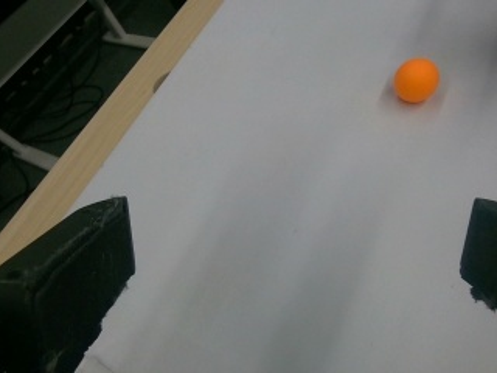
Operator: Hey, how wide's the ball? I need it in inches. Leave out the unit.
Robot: 1.5
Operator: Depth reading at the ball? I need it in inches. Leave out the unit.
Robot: 12.0
